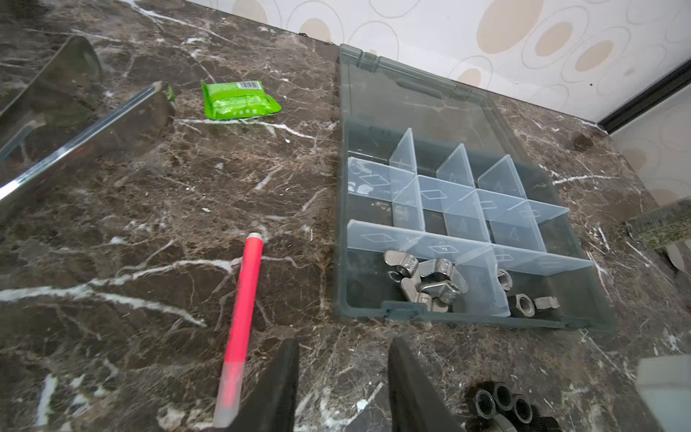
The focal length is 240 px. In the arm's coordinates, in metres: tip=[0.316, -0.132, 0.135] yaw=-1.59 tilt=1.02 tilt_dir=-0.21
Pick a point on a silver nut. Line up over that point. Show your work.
Silver nut: pixel (522, 306)
Going straight down, the gripper lands at: (296, 362)
Gap right in the image ≈ 0.254 m
Gap up in the image ≈ 0.050 m
Image right, in the arm's axes = (cos(yaw), sin(yaw)) = (cos(-1.59), sin(-1.59)) = (-0.019, -1.000)
Image up, in the arm's axes = (-sin(yaw), cos(yaw)) = (1.000, -0.019)
Move = gap right × image right + gap up × image up = 0.254 × (-0.019, -1.000) + 0.050 × (1.000, -0.019) = (0.045, -0.255) m
Goal = tip + move = (0.316, -0.132) + (0.045, -0.255) = (0.361, -0.387) m
Length of the move = √(0.045² + (-0.255)²) = 0.259 m
Already lined up (within 0.02 m)? 0.259 ≥ 0.02, so no
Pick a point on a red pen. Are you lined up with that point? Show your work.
Red pen: pixel (238, 335)
Going straight down, the gripper lands at: (296, 362)
Gap right in the image ≈ -0.047 m
Gap up in the image ≈ 0.017 m
Image right, in the arm's axes = (cos(yaw), sin(yaw)) = (cos(-1.59), sin(-1.59)) = (-0.019, -1.000)
Image up, in the arm's axes = (-sin(yaw), cos(yaw)) = (1.000, -0.019)
Move = gap right × image right + gap up × image up = -0.047 × (-0.019, -1.000) + 0.017 × (1.000, -0.019) = (0.018, 0.047) m
Goal = tip + move = (0.316, -0.132) + (0.018, 0.047) = (0.334, -0.085) m
Length of the move = √(0.018² + 0.047²) = 0.050 m
Lined up (within 0.02 m)? 0.050 ≥ 0.02, so no
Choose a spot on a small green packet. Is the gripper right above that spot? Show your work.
Small green packet: pixel (241, 99)
Going straight down, the gripper lands at: (296, 362)
Gap right in the image ≈ -0.088 m
Gap up in the image ≈ 0.247 m
Image right, in the arm's axes = (cos(yaw), sin(yaw)) = (cos(-1.59), sin(-1.59)) = (-0.019, -1.000)
Image up, in the arm's axes = (-sin(yaw), cos(yaw)) = (1.000, -0.019)
Move = gap right × image right + gap up × image up = -0.088 × (-0.019, -1.000) + 0.247 × (1.000, -0.019) = (0.249, 0.083) m
Goal = tip + move = (0.316, -0.132) + (0.249, 0.083) = (0.565, -0.049) m
Length of the move = √(0.249² + 0.083²) = 0.262 m
Lined up (within 0.02 m)? 0.262 ≥ 0.02, so no
